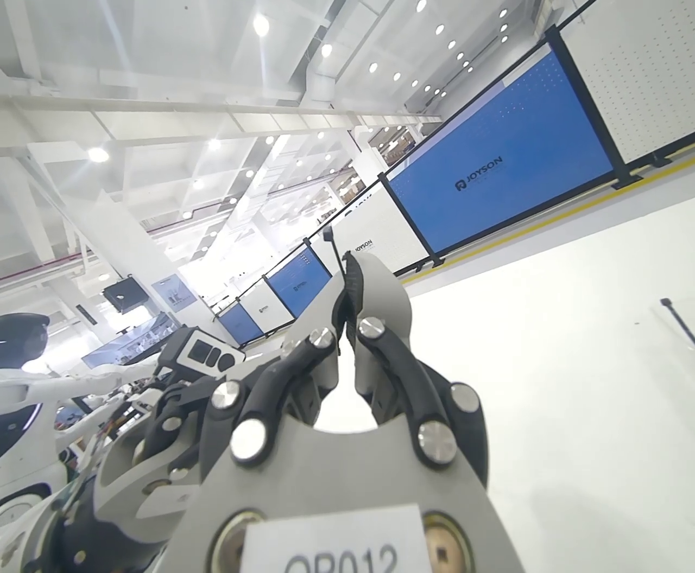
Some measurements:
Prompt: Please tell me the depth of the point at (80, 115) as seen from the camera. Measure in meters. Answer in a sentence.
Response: The point at (80, 115) lies at roughly 2.36 m from the camera.

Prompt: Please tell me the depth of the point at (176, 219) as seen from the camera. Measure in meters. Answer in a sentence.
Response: The point at (176, 219) lies at roughly 4.63 m from the camera.

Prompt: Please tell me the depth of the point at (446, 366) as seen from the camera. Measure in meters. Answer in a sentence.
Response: The point at (446, 366) lies at roughly 0.33 m from the camera.

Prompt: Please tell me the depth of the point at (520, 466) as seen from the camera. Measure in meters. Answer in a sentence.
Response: The point at (520, 466) lies at roughly 0.19 m from the camera.

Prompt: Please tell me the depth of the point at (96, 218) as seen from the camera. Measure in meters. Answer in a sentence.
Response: The point at (96, 218) lies at roughly 2.92 m from the camera.

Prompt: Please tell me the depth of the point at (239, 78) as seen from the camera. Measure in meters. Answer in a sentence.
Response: The point at (239, 78) lies at roughly 3.23 m from the camera.

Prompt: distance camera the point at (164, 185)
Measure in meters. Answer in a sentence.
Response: The photo places the point at (164, 185) at a depth of 3.78 m.

